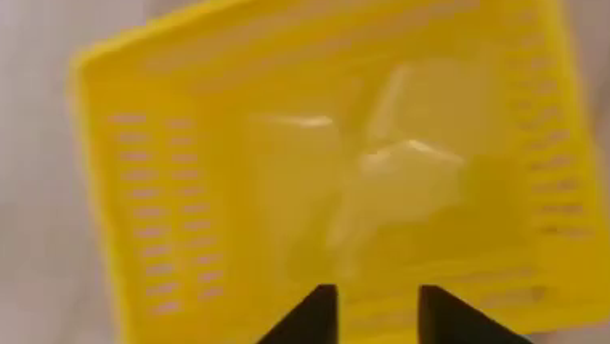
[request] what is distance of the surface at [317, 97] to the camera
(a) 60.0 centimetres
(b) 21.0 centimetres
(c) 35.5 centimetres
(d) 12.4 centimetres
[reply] b
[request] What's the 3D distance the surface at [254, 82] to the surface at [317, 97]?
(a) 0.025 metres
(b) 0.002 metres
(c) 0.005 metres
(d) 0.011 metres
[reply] a
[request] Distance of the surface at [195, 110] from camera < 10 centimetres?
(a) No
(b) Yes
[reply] a
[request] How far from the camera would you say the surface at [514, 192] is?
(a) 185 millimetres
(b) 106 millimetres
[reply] a
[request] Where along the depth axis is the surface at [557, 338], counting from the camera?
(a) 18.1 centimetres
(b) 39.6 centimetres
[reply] a
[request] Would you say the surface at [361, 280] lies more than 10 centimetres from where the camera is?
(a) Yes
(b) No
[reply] a
